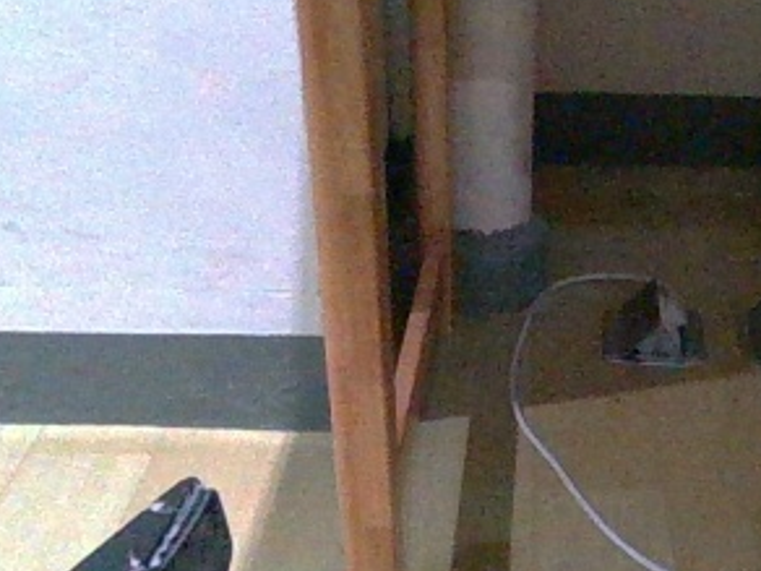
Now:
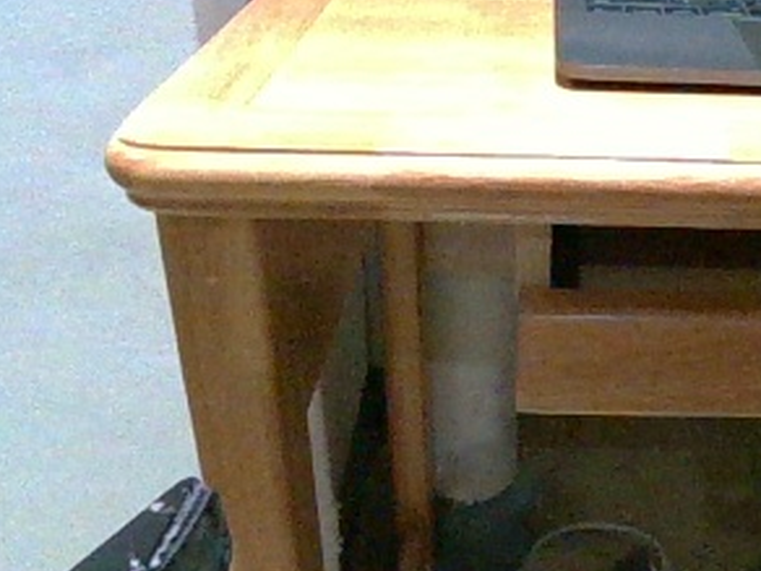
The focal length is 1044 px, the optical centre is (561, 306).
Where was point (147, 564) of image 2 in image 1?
on the gripper
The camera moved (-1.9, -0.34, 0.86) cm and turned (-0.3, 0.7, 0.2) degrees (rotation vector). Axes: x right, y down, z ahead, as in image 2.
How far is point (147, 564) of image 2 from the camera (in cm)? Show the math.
Same point in image 1: it moves with the camera, so can't triangulate
Estimated depth ≈ 8.5 cm
